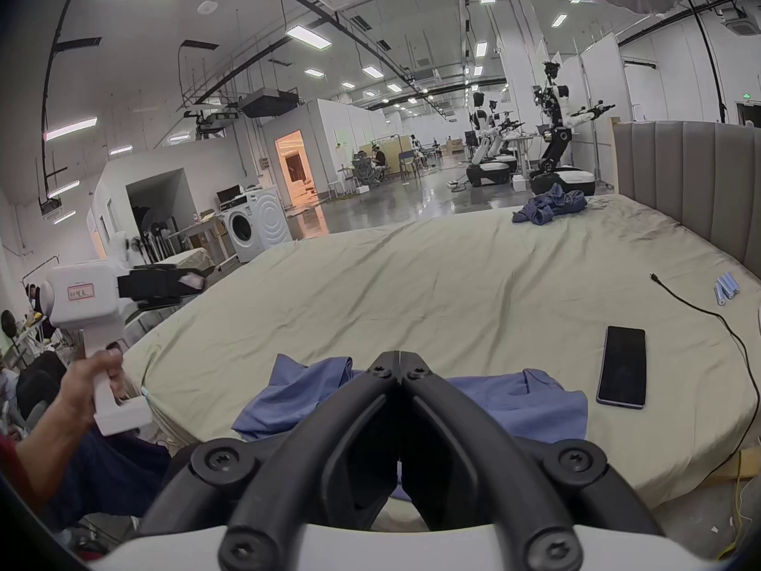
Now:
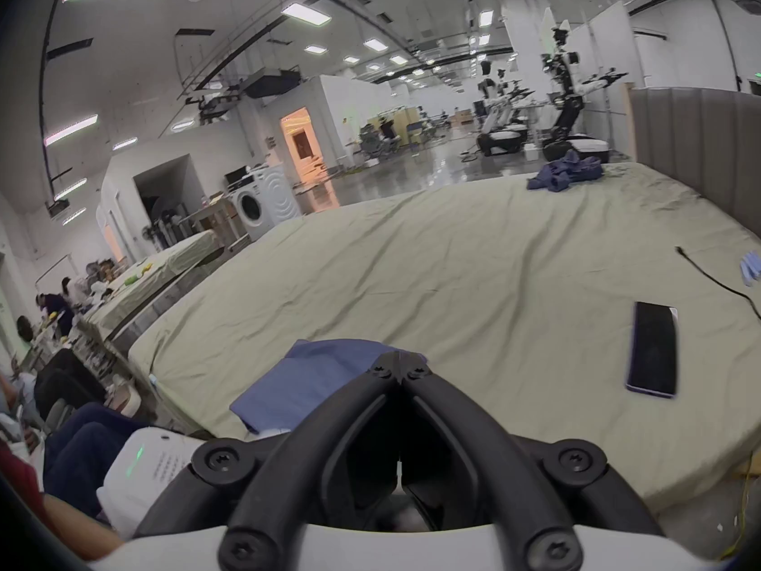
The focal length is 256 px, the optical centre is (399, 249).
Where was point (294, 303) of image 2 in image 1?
[289, 326]
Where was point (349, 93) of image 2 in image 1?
[344, 119]
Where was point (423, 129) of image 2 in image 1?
[414, 158]
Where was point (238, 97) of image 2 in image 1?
[236, 115]
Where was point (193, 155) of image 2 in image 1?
[187, 170]
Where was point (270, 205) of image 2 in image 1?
[261, 227]
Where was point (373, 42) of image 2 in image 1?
[371, 68]
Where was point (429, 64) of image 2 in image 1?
[424, 93]
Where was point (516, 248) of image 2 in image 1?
[499, 279]
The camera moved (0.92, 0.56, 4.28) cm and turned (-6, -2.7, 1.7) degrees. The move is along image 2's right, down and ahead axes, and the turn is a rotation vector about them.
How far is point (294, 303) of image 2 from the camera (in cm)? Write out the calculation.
Match in image 1: (289, 326)
Lens distortion: too large to triangulate
Depth ≈ 56.9 cm
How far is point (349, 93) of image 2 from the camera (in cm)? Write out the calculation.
Match in image 1: (344, 119)
Lens distortion: too large to triangulate
Depth ≈ 700.5 cm
